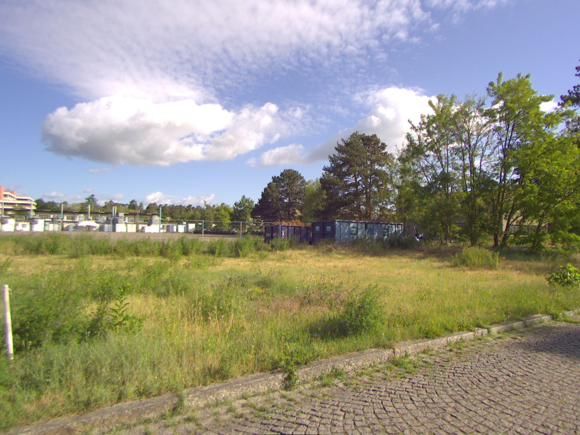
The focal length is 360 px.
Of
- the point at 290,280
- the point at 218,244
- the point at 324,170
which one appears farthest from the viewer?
the point at 324,170

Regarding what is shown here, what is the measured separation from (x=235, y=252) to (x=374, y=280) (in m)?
7.88

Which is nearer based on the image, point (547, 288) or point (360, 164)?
point (547, 288)

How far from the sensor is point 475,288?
793 centimetres

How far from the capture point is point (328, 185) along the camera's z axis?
2444 inches

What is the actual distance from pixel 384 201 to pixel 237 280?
52289 millimetres

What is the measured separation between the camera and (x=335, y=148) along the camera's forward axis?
6624cm

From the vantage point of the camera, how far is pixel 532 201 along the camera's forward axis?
17476 mm

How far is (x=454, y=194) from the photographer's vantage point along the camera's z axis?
22412 mm

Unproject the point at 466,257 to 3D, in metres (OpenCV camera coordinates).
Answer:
(7.03, 1.53, 14.14)

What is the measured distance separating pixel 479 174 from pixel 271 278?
1710 centimetres

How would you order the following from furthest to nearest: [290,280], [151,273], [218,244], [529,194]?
1. [529,194]
2. [218,244]
3. [290,280]
4. [151,273]

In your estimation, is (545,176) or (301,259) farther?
(545,176)

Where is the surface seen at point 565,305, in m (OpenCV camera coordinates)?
(5.55, 1.69, 7.13)

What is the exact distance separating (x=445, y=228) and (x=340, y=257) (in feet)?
39.1

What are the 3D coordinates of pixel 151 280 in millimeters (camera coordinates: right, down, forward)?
(-3065, 1329, 7910)

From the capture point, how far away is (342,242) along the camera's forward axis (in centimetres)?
2060

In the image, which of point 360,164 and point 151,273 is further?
point 360,164

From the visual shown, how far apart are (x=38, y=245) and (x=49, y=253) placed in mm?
630

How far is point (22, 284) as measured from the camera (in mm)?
7259

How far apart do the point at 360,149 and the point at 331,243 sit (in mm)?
44961

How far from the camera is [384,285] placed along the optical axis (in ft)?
29.5

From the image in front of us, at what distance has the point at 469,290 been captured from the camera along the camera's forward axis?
7732 mm
